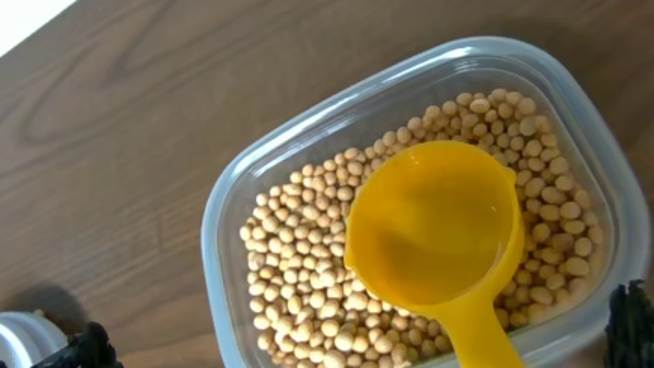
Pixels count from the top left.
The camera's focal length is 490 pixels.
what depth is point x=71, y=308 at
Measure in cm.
Estimated at 34.1cm.

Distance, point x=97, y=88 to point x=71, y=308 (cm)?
Roughly 17.2cm.

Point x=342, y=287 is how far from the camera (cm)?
About 20.5cm.

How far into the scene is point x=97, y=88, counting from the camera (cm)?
That's 39.8cm.

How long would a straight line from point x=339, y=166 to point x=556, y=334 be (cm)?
Just about 11.3cm.

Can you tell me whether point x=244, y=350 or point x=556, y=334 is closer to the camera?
Point x=556, y=334, I think.

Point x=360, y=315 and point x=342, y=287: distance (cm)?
About 1.4cm.

